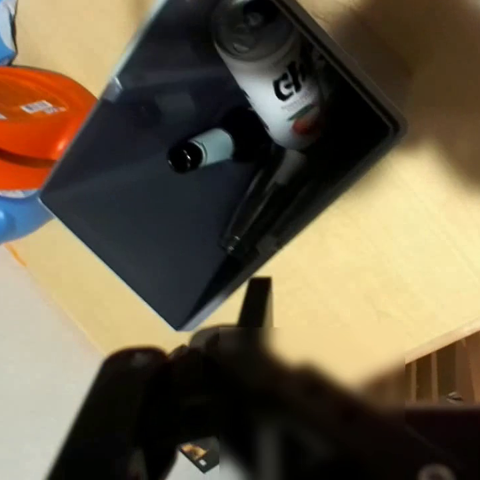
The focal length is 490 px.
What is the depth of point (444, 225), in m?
0.639
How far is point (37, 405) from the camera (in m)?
0.767
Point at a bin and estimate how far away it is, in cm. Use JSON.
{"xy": [128, 227], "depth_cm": 38.5}
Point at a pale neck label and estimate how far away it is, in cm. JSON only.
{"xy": [215, 147], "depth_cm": 46.6}
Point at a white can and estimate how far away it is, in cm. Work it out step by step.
Position in the image: (281, 93)
Endpoints: (241, 88), (306, 48)
Apparent span = √((306 - 241)² + (88 - 48)²) = 76 px
Physical span ≈ 5.2 cm
Distance from the camera = focal length · physical span / apparent span = 490 · 5.2 / 76 = 33.5 cm
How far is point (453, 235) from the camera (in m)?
0.641
